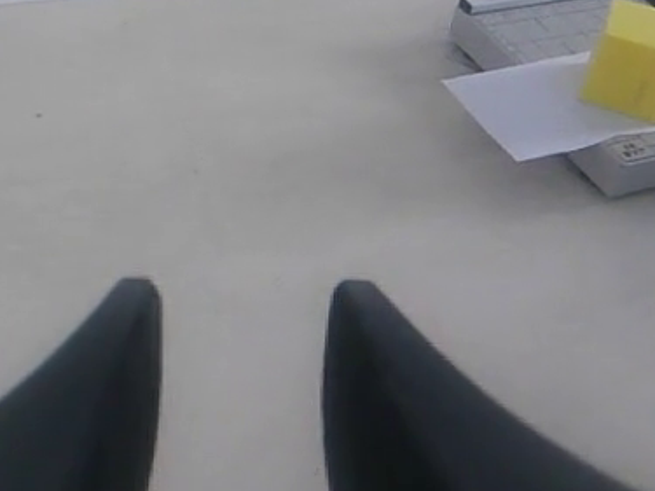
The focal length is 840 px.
In camera coordinates, the spot at pixel [124, 53] has a depth of 696 millimeters.
The spot at pixel [353, 402] sits 101 millimeters from the camera.
The distance from the camera to the spot at pixel [453, 428] is 81 millimeters.
